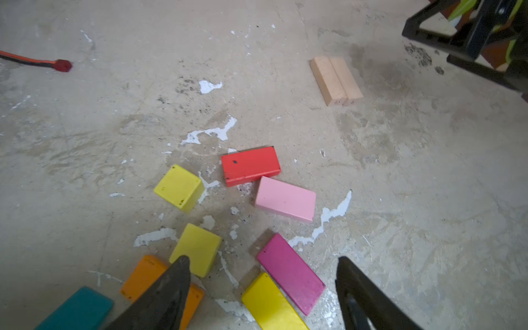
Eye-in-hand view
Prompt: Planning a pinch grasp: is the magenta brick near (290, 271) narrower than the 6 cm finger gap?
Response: yep

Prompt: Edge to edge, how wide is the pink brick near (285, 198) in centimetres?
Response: 3.1 cm

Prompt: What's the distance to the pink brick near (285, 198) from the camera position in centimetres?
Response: 19.0 cm

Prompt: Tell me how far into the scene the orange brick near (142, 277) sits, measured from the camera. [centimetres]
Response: 14.7 cm

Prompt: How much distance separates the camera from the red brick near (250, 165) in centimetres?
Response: 19.7 cm

